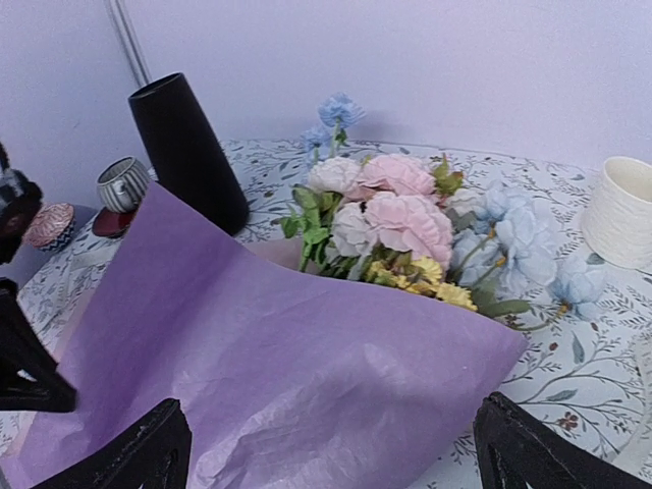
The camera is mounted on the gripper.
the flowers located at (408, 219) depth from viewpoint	24.6 cm.
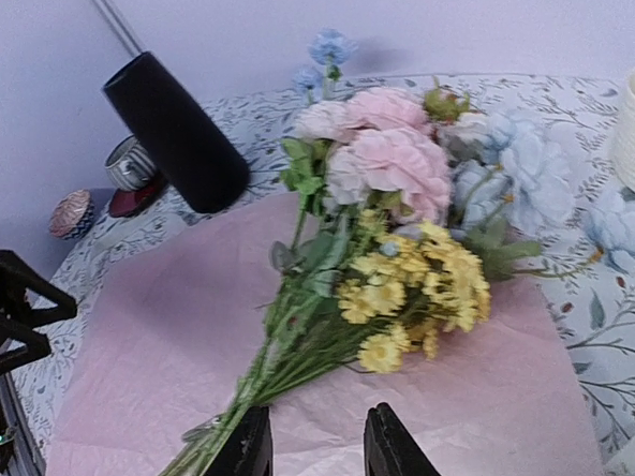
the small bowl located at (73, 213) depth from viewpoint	63.6 cm.
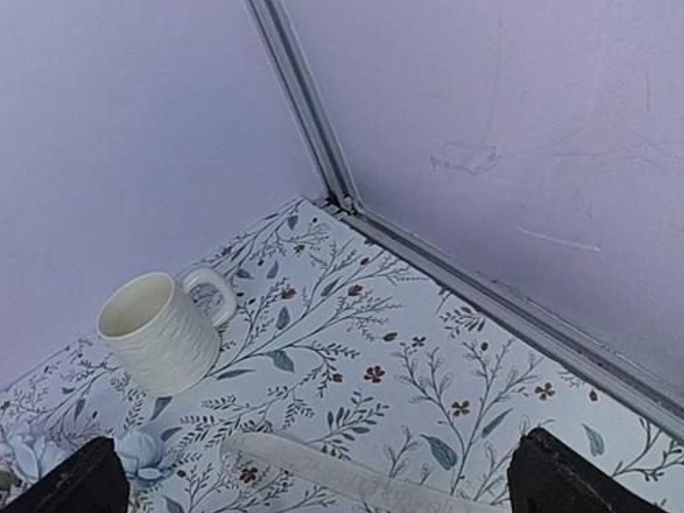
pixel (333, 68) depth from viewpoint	48.2 cm.
